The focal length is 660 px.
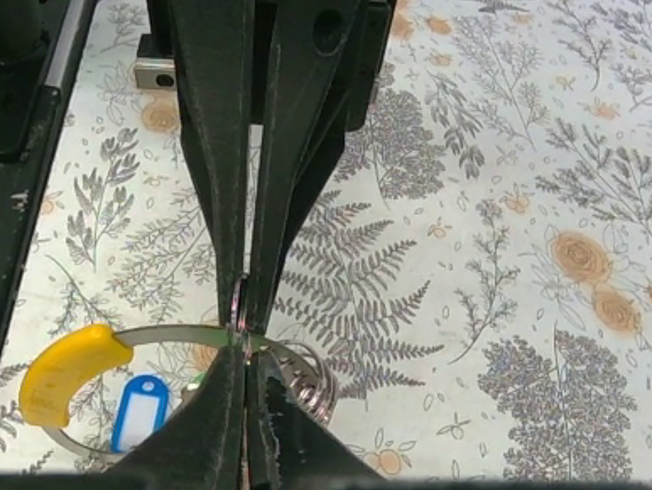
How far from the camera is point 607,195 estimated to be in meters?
0.479

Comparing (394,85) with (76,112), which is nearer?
(76,112)

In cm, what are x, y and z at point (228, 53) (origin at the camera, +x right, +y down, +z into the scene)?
(-2.3, -4.6, 15.9)

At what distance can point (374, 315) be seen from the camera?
0.375 meters

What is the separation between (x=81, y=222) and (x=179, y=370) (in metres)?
0.109

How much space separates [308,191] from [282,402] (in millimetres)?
106

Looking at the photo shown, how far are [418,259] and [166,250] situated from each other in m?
0.150

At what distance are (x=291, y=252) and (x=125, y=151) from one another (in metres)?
0.123

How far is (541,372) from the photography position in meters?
0.378

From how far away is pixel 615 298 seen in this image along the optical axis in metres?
0.424

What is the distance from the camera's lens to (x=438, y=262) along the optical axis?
16.10 inches

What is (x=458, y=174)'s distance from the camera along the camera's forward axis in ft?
1.505

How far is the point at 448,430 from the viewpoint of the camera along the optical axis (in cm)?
34.3

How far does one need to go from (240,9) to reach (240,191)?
43 mm

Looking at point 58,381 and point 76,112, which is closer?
point 58,381

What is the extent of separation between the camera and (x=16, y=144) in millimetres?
378

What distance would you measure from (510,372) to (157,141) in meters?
0.253

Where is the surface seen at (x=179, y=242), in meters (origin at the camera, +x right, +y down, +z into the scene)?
(-0.084, -0.001, 0.374)

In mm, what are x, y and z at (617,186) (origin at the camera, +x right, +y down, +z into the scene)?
(202, -40, 488)

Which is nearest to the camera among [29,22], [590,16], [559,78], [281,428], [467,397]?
[281,428]

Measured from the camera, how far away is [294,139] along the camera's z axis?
0.545 ft

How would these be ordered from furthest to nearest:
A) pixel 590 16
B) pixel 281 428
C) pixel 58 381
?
pixel 590 16 → pixel 58 381 → pixel 281 428

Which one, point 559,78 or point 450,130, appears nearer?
point 450,130
